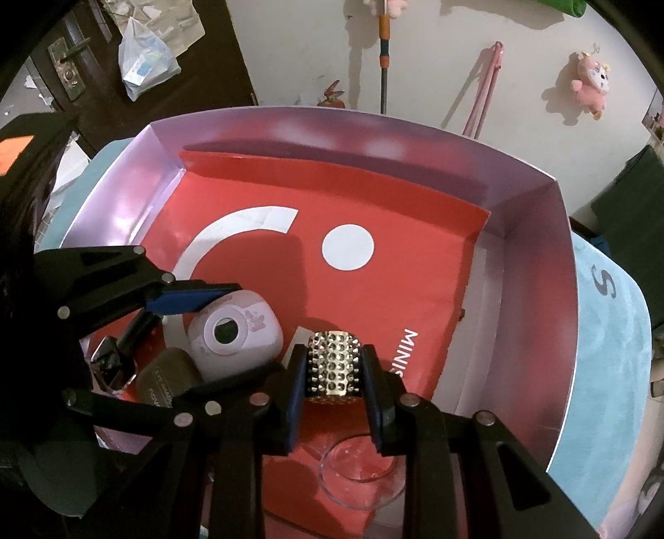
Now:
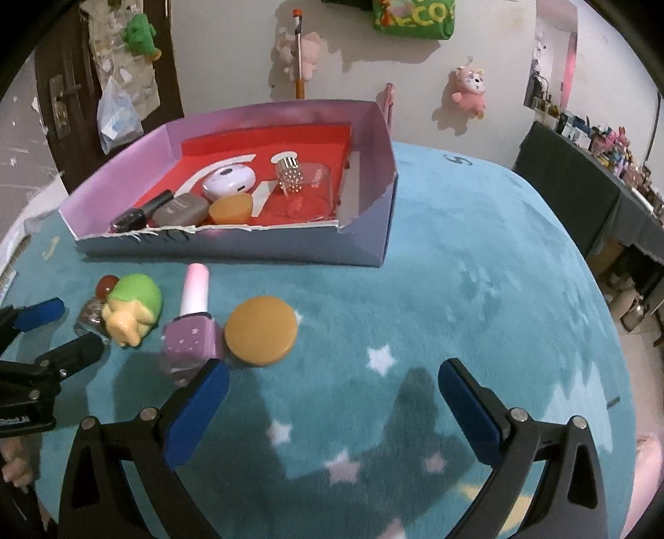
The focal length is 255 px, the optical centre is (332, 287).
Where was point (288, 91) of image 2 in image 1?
[367, 27]
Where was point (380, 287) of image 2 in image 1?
out of view
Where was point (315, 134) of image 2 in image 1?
[414, 199]
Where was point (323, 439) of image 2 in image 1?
out of view
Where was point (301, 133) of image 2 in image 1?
[388, 189]
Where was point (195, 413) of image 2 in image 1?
on the gripper
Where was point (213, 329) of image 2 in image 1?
out of view
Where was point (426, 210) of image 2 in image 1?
hidden
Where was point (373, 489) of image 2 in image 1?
out of view
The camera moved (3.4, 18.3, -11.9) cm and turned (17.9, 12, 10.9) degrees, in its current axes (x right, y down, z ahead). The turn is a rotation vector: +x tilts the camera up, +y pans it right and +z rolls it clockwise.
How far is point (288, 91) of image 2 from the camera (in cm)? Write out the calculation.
Same point in image 1: (367, 27)
Lens distortion: too large to triangulate
Estimated depth ≈ 91.5 cm
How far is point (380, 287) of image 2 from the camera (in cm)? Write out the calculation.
Same point in image 1: out of view, so can't triangulate
Estimated depth ≈ 15.6 cm
